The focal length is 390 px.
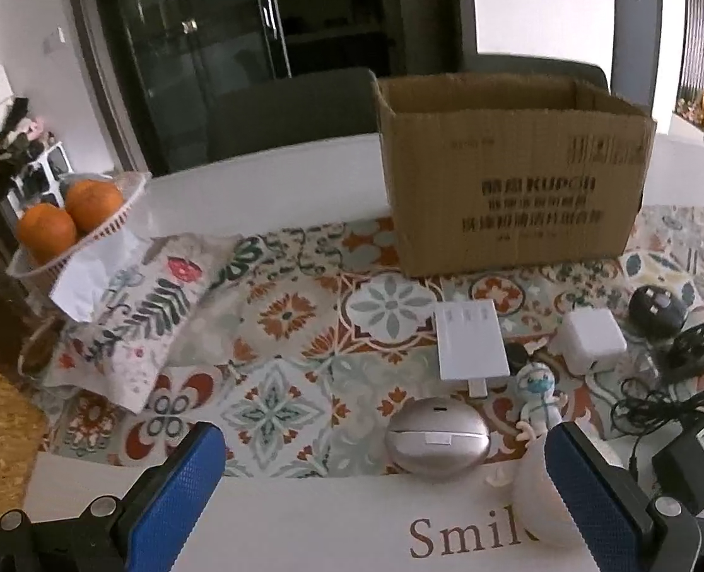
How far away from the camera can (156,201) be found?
0.622 m

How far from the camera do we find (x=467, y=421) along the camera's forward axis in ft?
0.689

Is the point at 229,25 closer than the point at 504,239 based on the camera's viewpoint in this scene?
No

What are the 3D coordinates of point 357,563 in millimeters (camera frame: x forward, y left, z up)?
(180, 0, -157)

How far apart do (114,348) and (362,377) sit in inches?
7.92

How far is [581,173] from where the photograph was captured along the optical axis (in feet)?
0.857

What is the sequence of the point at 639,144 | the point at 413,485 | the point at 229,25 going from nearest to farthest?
1. the point at 413,485
2. the point at 639,144
3. the point at 229,25

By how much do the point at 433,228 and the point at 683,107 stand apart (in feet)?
9.376

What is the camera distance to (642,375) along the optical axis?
22.7cm

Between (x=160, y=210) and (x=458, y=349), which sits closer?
(x=458, y=349)

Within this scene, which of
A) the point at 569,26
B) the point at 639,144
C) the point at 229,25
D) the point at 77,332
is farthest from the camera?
the point at 229,25

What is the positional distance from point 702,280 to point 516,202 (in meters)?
0.243

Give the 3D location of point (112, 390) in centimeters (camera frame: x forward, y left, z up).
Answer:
(25.3, 18.9, -7.7)

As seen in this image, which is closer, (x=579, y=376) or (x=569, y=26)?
(x=579, y=376)

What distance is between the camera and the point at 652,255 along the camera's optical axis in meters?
0.325

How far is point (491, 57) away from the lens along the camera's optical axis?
2.391ft

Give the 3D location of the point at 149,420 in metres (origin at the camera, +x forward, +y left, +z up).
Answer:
(0.279, 0.172, -0.108)

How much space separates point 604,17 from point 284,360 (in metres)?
1.704

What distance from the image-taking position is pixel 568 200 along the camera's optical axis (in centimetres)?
28.1

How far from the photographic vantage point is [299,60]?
8.044ft

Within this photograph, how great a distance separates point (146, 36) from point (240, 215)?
145.1 cm

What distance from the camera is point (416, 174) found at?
0.902 feet

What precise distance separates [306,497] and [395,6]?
1693mm
